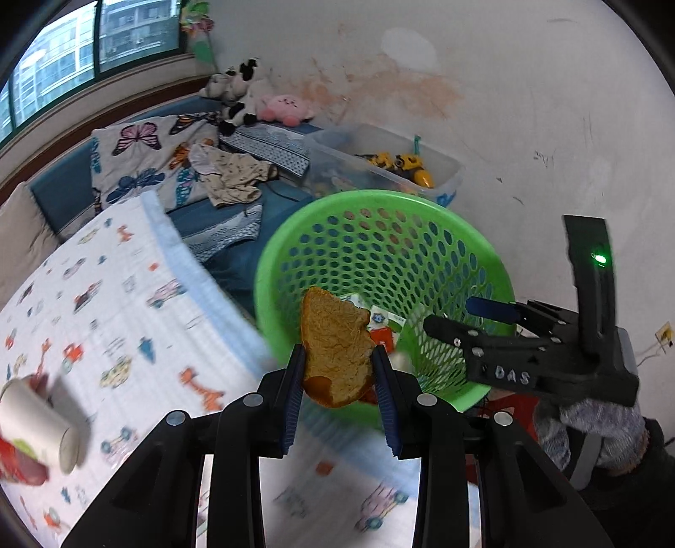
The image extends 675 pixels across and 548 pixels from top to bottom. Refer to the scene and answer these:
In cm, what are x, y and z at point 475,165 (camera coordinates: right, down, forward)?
(43.9, -38.4, 67.4)

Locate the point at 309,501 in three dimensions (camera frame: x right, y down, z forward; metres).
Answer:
(-0.020, 0.158, 0.142)

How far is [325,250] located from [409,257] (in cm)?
12.6

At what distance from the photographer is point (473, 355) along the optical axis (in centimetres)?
12.9

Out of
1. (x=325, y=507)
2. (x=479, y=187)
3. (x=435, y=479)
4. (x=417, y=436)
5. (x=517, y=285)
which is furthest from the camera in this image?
(x=517, y=285)

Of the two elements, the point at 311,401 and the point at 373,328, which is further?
the point at 373,328

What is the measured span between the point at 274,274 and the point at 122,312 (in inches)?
7.27

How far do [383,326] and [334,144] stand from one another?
0.666m

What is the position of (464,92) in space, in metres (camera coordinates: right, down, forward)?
(0.383, -0.581, 0.543)

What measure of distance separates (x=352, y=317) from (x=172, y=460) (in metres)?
0.106

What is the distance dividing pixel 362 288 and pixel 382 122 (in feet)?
2.265

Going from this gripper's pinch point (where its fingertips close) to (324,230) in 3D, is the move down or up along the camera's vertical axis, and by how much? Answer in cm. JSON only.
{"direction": "up", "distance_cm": 10.5}

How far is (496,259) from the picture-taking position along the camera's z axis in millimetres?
263

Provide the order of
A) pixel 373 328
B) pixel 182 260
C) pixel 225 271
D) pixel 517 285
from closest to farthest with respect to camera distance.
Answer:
1. pixel 182 260
2. pixel 373 328
3. pixel 225 271
4. pixel 517 285

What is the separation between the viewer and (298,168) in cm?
83.2

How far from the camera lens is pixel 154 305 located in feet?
0.748

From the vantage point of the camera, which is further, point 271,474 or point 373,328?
point 373,328

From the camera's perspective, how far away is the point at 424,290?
38.8cm

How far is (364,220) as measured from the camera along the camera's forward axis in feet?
1.101

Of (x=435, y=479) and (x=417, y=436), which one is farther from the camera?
(x=417, y=436)

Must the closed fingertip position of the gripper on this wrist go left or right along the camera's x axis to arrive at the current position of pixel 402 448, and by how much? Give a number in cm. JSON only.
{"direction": "right", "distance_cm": 1.9}

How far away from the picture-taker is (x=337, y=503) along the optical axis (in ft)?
0.469

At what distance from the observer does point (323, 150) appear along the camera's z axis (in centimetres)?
64.2

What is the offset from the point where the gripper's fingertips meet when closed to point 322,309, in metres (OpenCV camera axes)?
(-0.007, -0.023, 0.005)

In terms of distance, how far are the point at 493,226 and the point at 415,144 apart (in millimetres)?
378

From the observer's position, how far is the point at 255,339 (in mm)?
221

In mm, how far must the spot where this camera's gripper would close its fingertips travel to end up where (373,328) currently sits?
304
